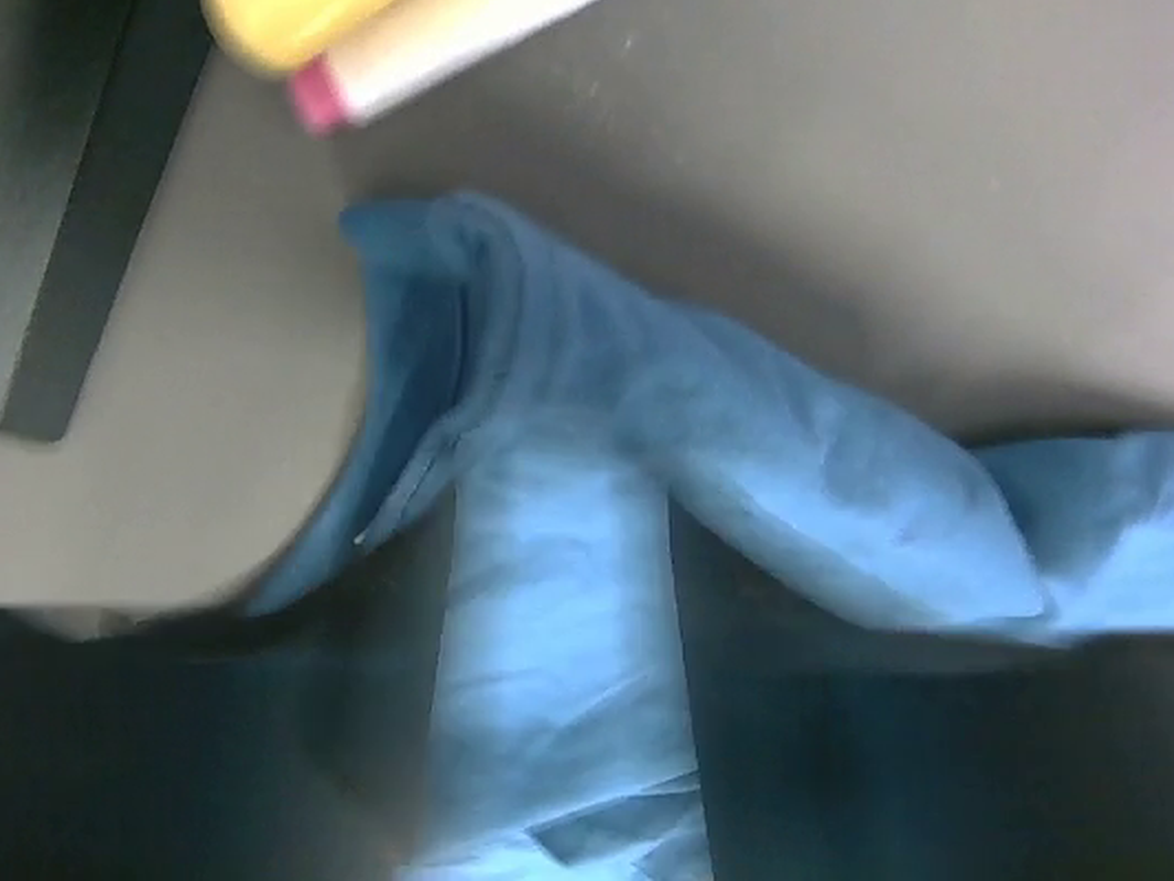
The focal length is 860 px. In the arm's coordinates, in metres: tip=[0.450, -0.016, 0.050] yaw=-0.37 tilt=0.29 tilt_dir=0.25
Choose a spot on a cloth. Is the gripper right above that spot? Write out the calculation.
Cloth: at (578, 401)
Spot straight below the gripper: (552, 445)
Gap right in the picture ≈ 0.004 m
Gap up in the picture ≈ 0.015 m
Picture right, in the arm's axes = (cos(yaw), sin(yaw)) = (cos(-0.37), sin(-0.37)) = (0.932, -0.362)
Picture up, in the arm's axes = (-sin(yaw), cos(yaw)) = (0.362, 0.932)
Move = gap right × picture right + gap up × picture up = 0.004 × (0.932, -0.362) + 0.015 × (0.362, 0.932) = (0.009, 0.013) m
New position = tip + move = (0.450, -0.016) + (0.009, 0.013) = (0.459, -0.003) m
Length of the move = √(0.009² + 0.013²) = 0.016 m
Lined up (within 0.02 m)? 0.016 < 0.02, so yes
